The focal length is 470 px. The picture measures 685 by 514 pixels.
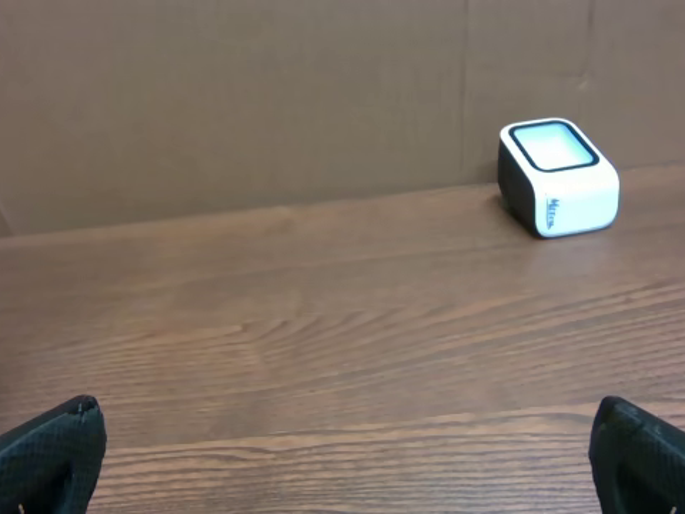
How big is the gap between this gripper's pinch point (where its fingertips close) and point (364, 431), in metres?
0.219

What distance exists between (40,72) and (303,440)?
56.6 centimetres

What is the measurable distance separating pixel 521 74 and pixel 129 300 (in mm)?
522

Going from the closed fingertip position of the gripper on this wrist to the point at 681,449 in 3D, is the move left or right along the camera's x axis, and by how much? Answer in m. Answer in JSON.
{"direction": "right", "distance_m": 0.053}

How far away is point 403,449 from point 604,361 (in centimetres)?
16.2

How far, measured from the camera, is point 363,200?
621 mm

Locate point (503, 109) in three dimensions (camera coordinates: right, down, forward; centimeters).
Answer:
(20.4, -18.8, 59.0)

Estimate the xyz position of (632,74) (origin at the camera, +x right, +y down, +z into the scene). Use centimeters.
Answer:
(35.8, -22.4, 56.8)

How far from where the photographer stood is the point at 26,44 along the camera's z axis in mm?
557

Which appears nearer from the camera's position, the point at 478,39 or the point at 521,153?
the point at 521,153

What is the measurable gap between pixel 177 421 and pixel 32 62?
20.03 inches

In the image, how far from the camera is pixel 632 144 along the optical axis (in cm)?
61.1

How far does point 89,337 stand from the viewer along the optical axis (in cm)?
42.0

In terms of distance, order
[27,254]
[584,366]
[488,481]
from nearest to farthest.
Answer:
[488,481] < [584,366] < [27,254]

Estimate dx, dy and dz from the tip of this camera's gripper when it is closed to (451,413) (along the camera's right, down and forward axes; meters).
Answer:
(0.073, 0.069, 0.209)

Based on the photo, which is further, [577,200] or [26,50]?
[26,50]

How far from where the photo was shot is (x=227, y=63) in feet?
1.854

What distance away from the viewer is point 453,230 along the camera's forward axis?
523mm

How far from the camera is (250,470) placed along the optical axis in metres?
0.282

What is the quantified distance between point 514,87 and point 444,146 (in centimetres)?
10.9

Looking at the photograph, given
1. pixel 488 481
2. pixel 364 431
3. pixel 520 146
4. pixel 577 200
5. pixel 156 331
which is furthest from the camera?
pixel 520 146

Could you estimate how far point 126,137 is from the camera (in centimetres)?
61.2

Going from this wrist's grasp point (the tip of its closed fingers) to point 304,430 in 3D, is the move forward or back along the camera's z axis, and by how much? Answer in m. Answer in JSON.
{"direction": "forward", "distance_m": 0.210}

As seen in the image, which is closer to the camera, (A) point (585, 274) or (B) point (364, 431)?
(B) point (364, 431)

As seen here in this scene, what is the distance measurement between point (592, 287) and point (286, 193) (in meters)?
0.402

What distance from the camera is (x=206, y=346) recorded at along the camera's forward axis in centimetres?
39.2

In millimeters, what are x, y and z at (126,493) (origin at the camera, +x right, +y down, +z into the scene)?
(-131, 144, 278)
